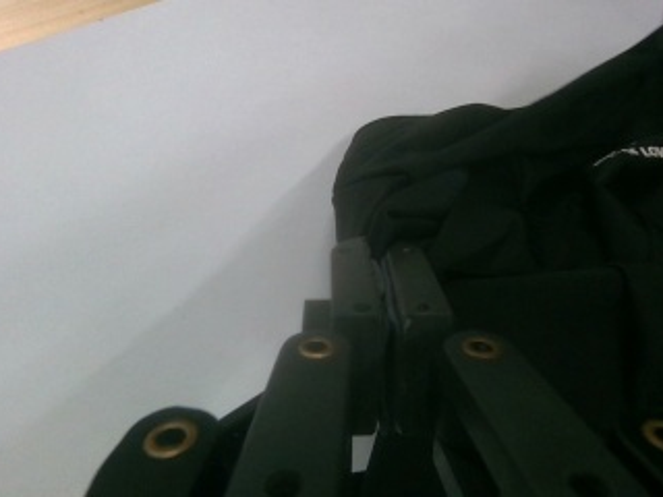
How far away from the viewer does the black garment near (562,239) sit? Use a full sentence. The z-distance from the camera to the black garment near (562,239) is 7.7 inches.
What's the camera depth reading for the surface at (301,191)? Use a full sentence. The picture puts the surface at (301,191) at a depth of 8.4 inches.
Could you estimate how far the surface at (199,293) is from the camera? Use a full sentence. The surface at (199,293) is at a depth of 7.0 inches.
